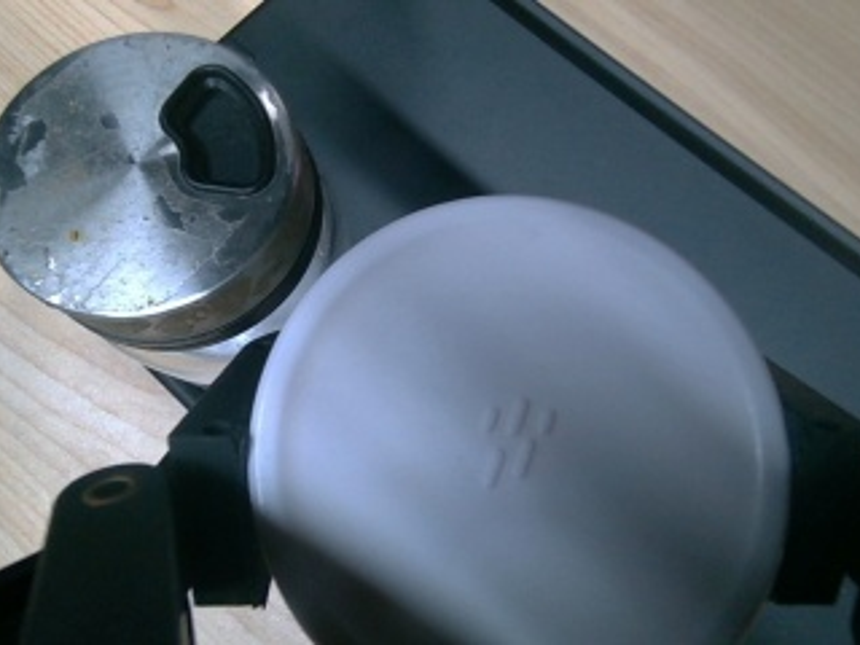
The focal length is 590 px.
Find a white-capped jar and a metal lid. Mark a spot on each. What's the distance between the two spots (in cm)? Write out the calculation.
White-capped jar: pixel (514, 417), depth ≈ 6.0 cm
Metal lid: pixel (146, 189), depth ≈ 9.6 cm
Gap in the image plane ≈ 6.4 cm
Depth gap = 9.6 - 6.0 = 3.6 cm
Straight-line distance = √(gap in the image plane² + depth gap²) = √(6.4² + 3.6²) = 7.3 cm
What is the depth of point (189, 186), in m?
0.096
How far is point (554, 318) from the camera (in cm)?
6.3
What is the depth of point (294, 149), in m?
0.100
